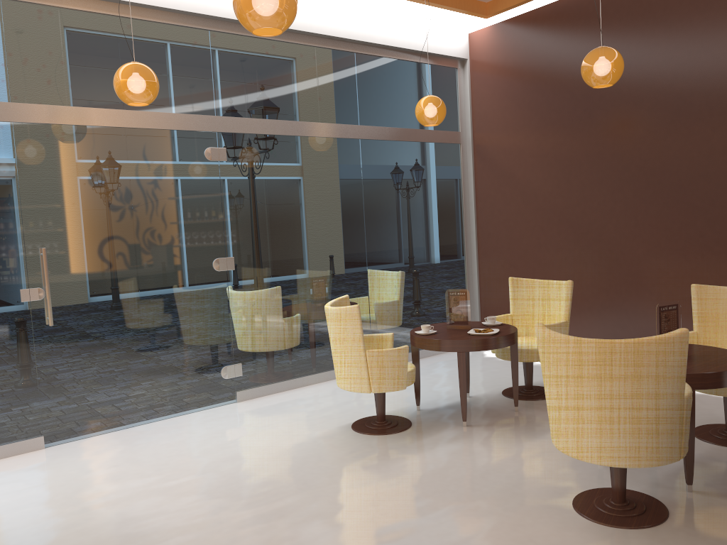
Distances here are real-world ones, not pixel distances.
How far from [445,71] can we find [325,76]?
1.75m

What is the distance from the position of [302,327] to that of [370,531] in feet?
10.5

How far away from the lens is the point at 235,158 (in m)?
5.82

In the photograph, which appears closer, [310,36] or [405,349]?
[405,349]

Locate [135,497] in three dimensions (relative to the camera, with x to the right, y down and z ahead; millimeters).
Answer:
(-1399, 1382, 3860)

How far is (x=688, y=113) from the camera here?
5545 millimetres

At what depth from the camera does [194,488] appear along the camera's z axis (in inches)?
156

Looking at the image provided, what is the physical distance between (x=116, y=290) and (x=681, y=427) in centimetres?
421

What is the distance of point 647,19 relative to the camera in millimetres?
5787

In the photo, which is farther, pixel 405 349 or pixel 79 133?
pixel 79 133

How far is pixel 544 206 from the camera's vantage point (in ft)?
22.7

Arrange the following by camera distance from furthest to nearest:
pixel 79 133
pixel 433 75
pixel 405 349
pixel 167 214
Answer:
1. pixel 433 75
2. pixel 167 214
3. pixel 79 133
4. pixel 405 349

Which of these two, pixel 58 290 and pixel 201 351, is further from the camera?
pixel 201 351

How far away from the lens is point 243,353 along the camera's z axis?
591cm

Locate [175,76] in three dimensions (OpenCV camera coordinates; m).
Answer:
(-1.63, -1.70, 5.45)

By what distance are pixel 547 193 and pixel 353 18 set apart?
2.77m

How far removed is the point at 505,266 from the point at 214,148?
3.64 metres

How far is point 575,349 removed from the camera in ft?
10.0

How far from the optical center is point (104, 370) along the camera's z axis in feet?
16.9

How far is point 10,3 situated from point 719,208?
589 centimetres

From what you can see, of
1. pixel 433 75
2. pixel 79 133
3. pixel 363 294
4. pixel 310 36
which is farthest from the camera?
pixel 433 75

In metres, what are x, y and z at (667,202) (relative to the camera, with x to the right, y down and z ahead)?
(2.79, -0.64, 5.79)

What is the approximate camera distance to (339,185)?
258 inches
